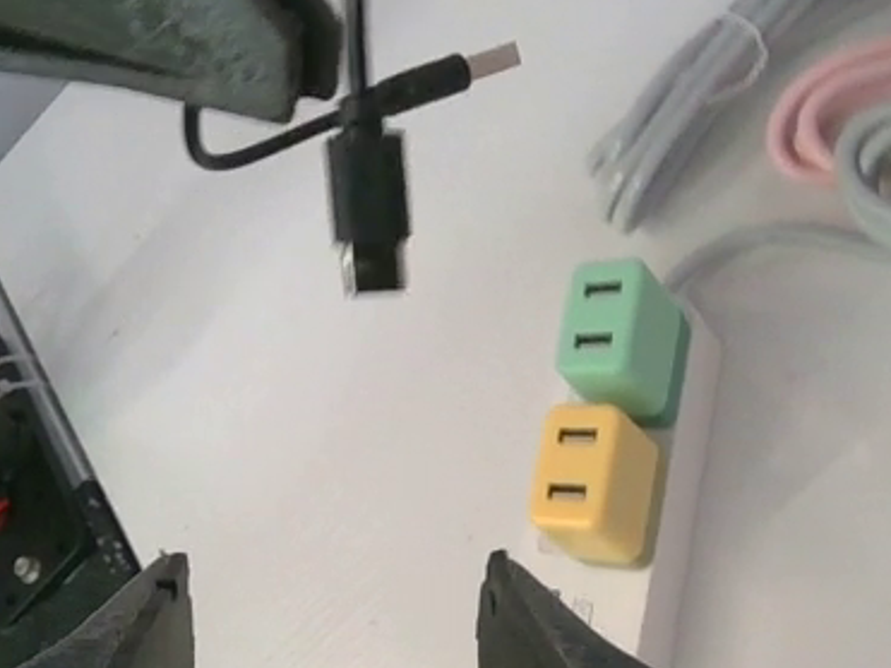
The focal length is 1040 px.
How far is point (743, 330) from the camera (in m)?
0.373
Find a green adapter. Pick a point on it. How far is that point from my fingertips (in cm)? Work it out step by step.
Where the fingertips would meet: pixel (336, 577), depth ≈ 14.9 cm
Green adapter: pixel (625, 337), depth ≈ 31.1 cm
Ahead = object depth − fingertip depth = 31.1 − 14.9 = 16.2 cm
Right of the fingertips ≈ 8.5 cm
Down from the fingertips ≈ -5.3 cm
Total distance = √(ahead² + right² + down²) = √(16.2² + 8.5² + (-5.3)²) = 19.0 cm
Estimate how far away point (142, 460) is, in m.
0.528
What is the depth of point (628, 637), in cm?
32.5
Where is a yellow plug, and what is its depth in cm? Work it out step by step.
Location: (596, 457)
Edge pixels: (537, 474), (655, 494)
Span in pixels = √((655 − 537)² + (494 − 474)²) = 120 px
True span ≈ 3.8 cm
Depth = focal length × true span / span in pixels = 1040 × 3.8 / 120 = 32.9 cm
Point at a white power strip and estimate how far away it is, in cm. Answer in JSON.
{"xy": [625, 597], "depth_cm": 32.9}
